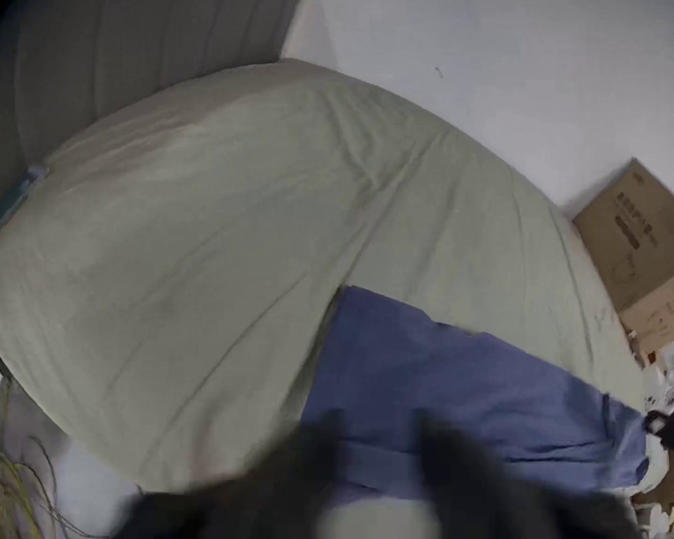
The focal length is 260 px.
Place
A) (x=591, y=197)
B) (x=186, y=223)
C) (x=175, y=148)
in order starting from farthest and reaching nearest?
1. (x=591, y=197)
2. (x=175, y=148)
3. (x=186, y=223)

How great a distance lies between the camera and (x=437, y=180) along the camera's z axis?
45.4cm

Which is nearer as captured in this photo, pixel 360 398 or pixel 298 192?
pixel 360 398

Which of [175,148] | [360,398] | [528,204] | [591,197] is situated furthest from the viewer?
[591,197]

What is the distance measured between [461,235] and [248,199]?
29.4 centimetres

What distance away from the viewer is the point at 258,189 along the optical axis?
0.28 metres

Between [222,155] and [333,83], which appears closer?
[222,155]

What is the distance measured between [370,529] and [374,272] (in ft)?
0.72

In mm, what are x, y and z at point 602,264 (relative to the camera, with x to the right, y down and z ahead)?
(1064, -64, 703)

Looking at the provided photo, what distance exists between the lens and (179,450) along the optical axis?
0.12 metres

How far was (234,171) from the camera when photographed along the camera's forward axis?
0.950 feet

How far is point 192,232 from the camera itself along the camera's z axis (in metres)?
0.22

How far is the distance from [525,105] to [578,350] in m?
0.94

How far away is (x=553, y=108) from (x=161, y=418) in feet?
4.32

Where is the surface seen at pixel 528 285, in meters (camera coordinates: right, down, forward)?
(0.311, 0.019, 0.356)

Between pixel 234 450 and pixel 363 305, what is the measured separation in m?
0.15

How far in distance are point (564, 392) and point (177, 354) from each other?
1.420 ft

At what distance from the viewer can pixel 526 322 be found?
0.978 feet

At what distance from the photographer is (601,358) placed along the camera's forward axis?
336 mm

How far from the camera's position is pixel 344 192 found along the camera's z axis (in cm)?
32.5

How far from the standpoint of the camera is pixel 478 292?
0.972 ft

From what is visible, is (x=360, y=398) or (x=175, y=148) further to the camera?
(x=175, y=148)

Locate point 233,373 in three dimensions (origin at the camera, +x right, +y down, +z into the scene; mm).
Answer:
(-72, 67, 161)
